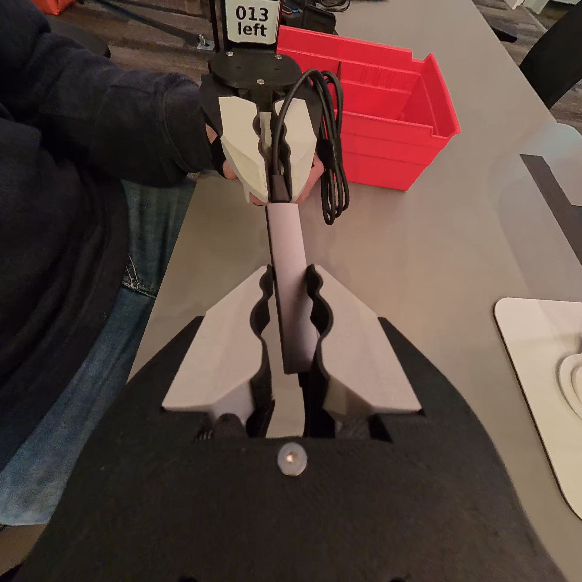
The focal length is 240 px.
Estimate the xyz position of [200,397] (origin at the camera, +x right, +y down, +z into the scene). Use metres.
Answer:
(-0.024, 0.028, 0.065)

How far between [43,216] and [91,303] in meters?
0.094

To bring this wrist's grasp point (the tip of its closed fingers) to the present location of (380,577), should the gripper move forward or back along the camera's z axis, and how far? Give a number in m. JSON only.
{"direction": "back", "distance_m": 0.116}

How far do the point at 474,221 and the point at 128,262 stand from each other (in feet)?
1.640

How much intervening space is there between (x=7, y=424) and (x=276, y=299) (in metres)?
0.290

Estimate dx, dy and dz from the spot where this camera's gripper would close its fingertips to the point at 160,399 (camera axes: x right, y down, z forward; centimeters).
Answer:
(-3.5, 4.3, -8.8)

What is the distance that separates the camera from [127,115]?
282 millimetres

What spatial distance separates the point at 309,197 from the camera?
36.6 centimetres

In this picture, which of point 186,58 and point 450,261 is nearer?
point 450,261

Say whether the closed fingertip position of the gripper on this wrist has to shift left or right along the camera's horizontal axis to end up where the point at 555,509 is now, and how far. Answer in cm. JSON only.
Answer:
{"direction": "right", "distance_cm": 23.8}

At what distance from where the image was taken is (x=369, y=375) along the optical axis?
72mm

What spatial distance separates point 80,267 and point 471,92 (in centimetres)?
85.2

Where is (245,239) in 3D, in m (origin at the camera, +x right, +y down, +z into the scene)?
(-0.059, -0.067, 0.320)

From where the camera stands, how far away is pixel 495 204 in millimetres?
402

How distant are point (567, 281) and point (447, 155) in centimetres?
27.8

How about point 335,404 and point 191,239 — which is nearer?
point 335,404

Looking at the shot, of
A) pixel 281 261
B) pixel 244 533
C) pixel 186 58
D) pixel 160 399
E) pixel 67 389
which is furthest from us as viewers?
pixel 186 58

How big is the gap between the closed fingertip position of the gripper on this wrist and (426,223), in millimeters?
308

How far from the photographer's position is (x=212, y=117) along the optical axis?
0.170 meters

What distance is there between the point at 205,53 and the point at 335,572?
2724mm

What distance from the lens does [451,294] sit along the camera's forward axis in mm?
314

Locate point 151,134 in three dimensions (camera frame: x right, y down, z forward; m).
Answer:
(-0.168, -0.189, 0.294)

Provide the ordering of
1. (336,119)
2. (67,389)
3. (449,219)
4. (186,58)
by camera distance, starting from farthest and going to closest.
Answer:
(186,58) > (449,219) > (67,389) > (336,119)

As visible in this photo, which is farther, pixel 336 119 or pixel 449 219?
pixel 449 219

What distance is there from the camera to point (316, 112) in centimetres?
18.8

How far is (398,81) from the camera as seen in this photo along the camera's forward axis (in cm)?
41.8

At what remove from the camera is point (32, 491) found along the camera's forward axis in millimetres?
229
